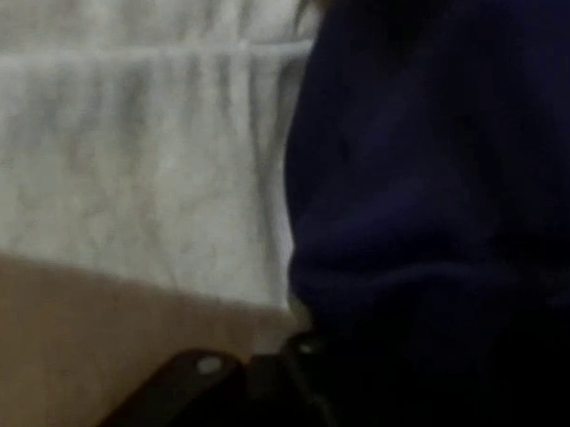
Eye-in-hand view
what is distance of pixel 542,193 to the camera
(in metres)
0.153 m
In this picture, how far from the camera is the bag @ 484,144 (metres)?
0.153 m
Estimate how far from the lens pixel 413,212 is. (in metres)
0.150 m
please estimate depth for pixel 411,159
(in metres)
0.152 m
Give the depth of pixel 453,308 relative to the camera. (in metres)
0.145 m
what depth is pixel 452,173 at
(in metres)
0.151 m
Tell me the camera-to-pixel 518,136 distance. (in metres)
0.153 m
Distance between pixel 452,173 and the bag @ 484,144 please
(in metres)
0.010 m
